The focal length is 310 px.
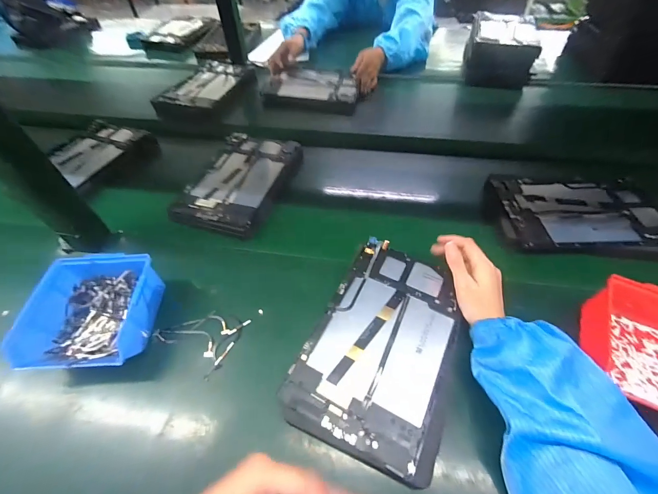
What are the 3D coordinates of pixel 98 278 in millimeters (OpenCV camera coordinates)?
(-311, 43, 414)

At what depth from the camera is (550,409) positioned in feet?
0.923

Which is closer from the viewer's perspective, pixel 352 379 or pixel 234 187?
pixel 352 379

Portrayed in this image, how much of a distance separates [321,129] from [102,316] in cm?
68.4

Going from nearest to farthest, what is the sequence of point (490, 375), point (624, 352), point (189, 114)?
point (490, 375) < point (624, 352) < point (189, 114)

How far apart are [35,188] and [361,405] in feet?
1.557

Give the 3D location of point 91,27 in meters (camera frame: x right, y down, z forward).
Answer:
(-0.947, -0.875, 1.226)

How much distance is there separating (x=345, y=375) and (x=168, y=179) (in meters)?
0.620

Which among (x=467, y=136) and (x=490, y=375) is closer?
(x=490, y=375)

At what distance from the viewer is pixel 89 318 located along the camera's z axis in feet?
1.274

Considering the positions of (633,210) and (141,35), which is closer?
(633,210)

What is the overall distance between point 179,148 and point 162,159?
0.051 meters

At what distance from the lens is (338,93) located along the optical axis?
0.749 metres

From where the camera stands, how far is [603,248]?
0.438 meters

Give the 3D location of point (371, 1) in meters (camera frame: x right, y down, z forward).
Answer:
(0.147, -0.844, 1.056)

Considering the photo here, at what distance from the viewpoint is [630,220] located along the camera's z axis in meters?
0.470

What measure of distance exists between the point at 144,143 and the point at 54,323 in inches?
16.14

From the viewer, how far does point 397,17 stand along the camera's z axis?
90.4cm

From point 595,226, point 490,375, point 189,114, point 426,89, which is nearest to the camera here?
point 490,375

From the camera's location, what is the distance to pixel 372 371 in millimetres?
340

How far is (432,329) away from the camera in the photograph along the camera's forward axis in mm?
372

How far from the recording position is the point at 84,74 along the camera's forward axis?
132.6cm

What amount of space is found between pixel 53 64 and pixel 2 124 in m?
1.284
